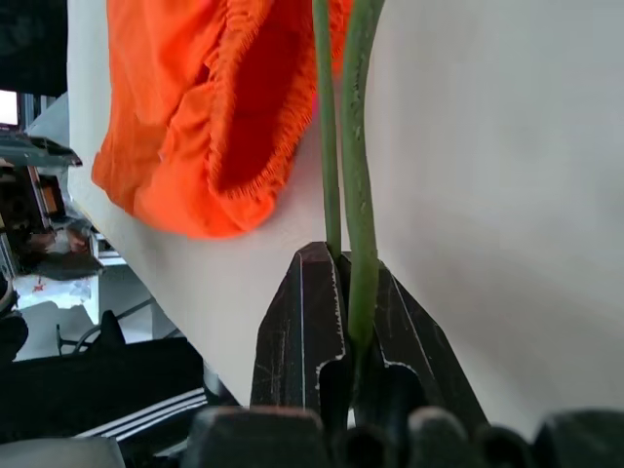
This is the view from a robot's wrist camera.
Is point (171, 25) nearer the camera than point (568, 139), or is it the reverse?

point (568, 139)

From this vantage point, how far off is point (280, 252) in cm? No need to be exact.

16

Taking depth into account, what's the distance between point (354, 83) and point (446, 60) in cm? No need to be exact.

6

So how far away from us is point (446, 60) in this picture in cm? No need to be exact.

11

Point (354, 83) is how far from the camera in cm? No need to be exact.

7

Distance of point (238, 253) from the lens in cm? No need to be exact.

18

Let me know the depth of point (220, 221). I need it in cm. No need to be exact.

18

